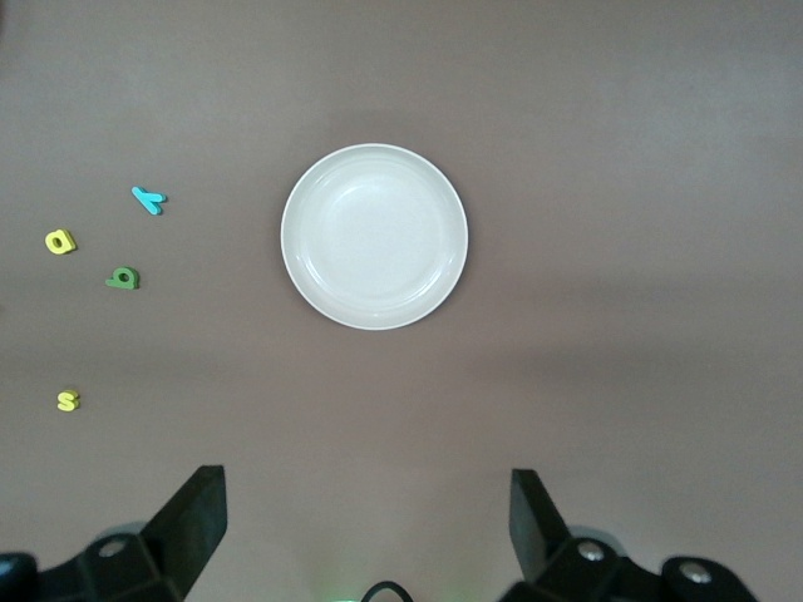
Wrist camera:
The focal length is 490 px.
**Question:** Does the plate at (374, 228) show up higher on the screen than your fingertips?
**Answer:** Yes.

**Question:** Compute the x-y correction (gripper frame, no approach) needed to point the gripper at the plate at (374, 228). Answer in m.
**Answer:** 0.019 meters to the left; 0.097 meters up.

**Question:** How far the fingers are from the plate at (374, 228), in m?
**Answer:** About 0.393 meters.

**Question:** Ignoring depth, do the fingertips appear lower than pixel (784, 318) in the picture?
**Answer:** Yes.

